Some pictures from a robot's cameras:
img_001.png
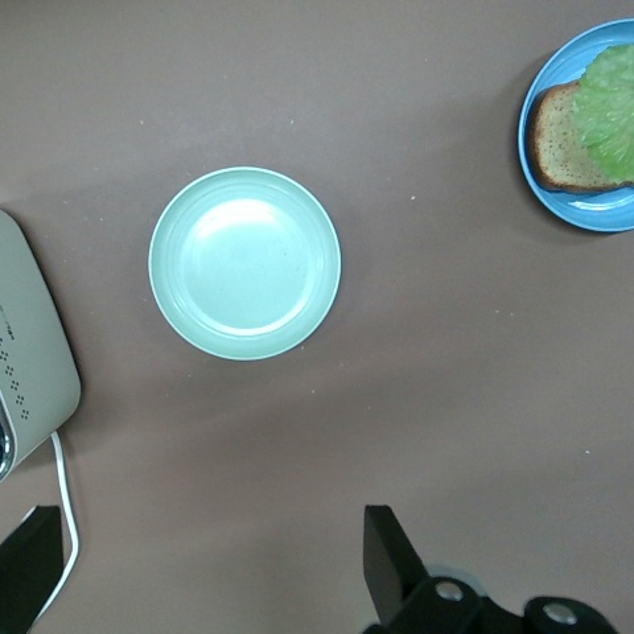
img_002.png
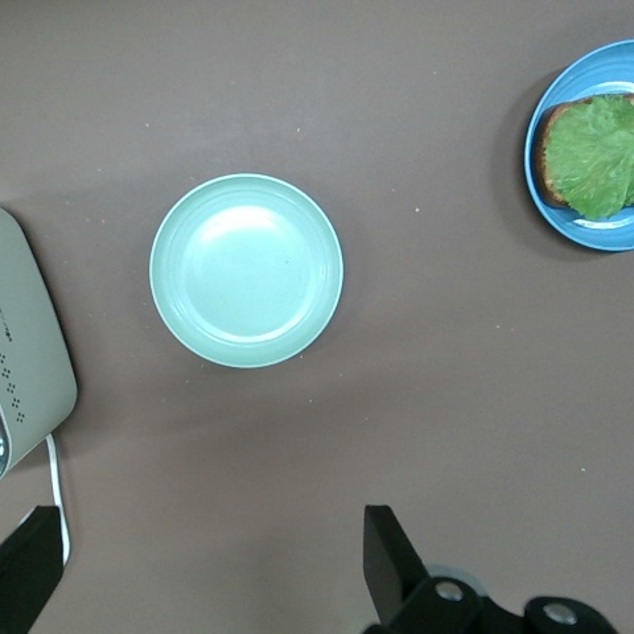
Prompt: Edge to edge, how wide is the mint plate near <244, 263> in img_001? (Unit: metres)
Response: 0.200

